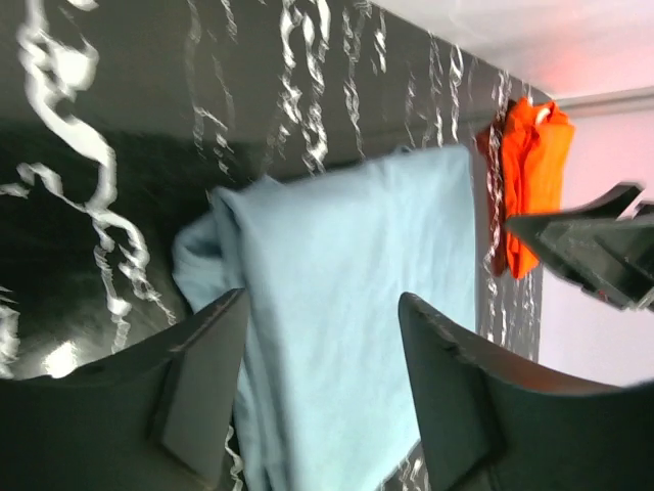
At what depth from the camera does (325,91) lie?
0.256m

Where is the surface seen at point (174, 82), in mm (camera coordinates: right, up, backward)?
(-71, 77, -182)

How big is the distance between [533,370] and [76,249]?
0.164 m

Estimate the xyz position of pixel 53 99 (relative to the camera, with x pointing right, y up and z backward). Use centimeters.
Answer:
(-10.3, 5.6, -14.8)

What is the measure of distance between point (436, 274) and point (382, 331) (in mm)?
86

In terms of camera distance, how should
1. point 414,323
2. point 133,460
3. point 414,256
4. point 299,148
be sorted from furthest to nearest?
point 414,256 > point 299,148 > point 414,323 > point 133,460

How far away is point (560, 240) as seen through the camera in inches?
10.92

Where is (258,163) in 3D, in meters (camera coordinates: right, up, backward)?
(-0.039, 0.048, -0.221)

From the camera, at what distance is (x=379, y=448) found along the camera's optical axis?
10.68 inches

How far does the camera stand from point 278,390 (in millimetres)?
193

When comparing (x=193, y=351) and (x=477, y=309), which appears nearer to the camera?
(x=193, y=351)

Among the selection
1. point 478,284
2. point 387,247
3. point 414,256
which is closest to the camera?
point 387,247

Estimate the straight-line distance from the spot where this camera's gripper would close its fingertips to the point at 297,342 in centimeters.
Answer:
5.7

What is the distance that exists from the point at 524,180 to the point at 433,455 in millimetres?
491

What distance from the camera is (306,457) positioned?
0.677 ft

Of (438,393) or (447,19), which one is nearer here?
(438,393)

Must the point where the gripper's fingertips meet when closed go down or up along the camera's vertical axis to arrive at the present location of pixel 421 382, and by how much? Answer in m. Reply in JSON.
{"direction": "down", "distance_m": 0.020}

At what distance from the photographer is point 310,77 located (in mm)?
245

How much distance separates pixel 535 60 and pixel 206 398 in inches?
20.26

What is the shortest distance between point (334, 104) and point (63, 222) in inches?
6.94

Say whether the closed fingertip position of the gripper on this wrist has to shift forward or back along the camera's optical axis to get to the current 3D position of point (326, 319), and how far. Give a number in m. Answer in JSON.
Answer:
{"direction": "forward", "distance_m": 0.070}

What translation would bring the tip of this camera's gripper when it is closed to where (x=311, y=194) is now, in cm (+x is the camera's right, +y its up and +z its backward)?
(-0.7, 4.8, -5.9)

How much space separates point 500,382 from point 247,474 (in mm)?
202

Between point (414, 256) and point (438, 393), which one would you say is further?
point (414, 256)

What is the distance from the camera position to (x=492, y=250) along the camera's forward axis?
50.8 cm

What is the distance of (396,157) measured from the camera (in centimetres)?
29.1

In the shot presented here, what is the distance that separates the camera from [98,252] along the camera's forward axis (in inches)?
6.45
